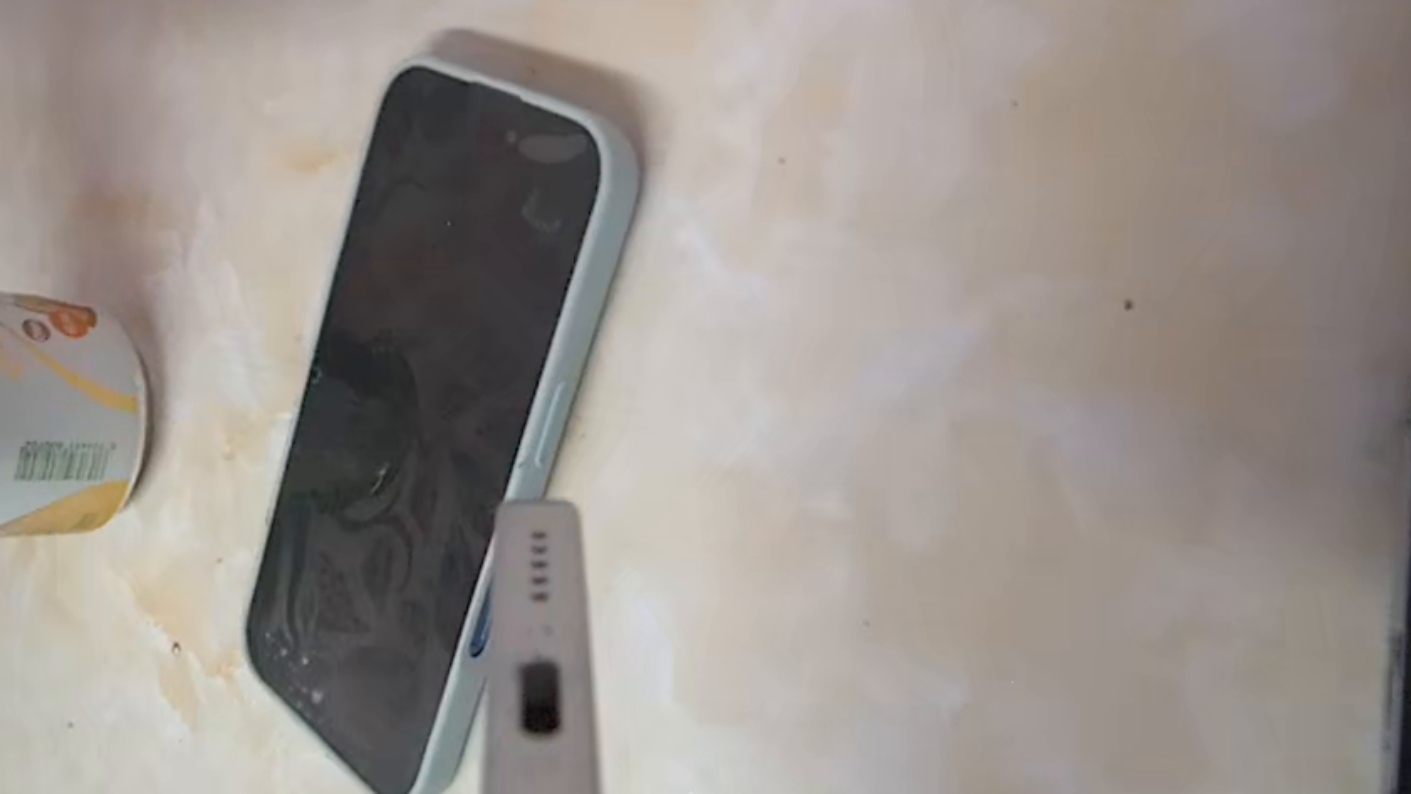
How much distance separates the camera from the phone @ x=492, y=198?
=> ~23.6 cm
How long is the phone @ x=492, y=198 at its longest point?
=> ~14.7 cm
